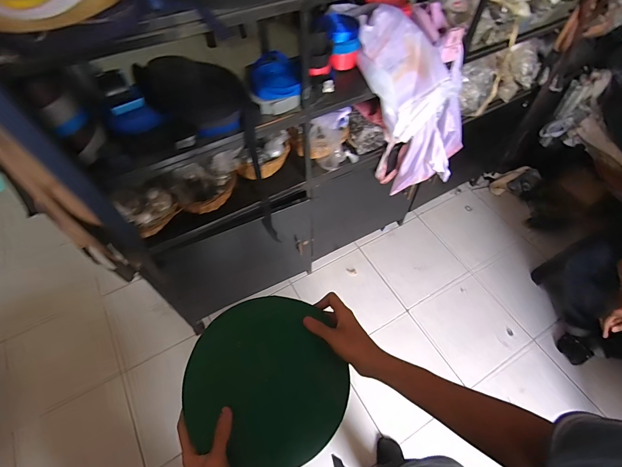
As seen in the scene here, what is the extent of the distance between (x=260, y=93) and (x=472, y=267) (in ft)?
4.517

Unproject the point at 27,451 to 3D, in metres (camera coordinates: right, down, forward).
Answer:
(-1.032, 0.797, 1.227)

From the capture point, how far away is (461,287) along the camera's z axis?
1531 mm

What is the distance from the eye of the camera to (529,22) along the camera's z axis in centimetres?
101.5

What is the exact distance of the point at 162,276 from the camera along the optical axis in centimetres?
93.9

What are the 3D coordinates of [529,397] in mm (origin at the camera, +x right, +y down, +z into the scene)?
(909, 681, 1321)

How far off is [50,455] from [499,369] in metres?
1.771

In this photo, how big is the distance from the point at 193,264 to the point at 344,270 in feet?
2.519

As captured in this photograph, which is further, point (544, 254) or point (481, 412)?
point (544, 254)

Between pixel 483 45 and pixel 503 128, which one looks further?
pixel 503 128

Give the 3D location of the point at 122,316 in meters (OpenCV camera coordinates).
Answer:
(-0.839, 0.373, 1.490)

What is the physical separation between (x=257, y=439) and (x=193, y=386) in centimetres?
11.1

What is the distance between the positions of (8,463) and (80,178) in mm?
1277

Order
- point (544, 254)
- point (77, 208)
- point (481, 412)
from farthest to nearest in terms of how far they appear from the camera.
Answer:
point (544, 254)
point (77, 208)
point (481, 412)

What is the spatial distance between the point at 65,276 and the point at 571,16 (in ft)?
7.473

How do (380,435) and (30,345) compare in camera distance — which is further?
(30,345)

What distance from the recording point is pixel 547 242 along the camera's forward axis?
1625 millimetres

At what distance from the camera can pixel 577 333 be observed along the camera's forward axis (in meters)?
1.349

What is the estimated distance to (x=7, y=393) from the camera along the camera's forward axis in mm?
1306

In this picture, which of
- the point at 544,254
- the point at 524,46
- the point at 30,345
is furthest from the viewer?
the point at 544,254

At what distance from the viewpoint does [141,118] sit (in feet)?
2.304

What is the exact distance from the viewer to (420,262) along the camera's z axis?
1626mm

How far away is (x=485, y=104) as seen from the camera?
118.8cm
